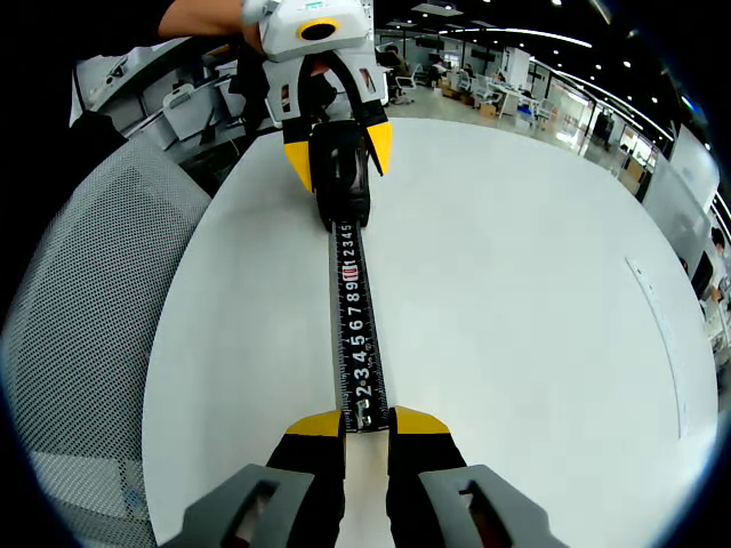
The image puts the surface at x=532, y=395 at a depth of 120 mm.
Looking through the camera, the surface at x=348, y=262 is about 174 mm away.
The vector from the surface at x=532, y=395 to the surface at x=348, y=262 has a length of 160 mm.
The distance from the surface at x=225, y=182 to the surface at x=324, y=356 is 311 mm.
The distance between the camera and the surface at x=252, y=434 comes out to 114 mm.
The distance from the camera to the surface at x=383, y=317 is 156 mm.
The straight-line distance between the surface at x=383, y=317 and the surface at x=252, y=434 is 112 mm.
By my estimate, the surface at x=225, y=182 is 289 mm from the camera.
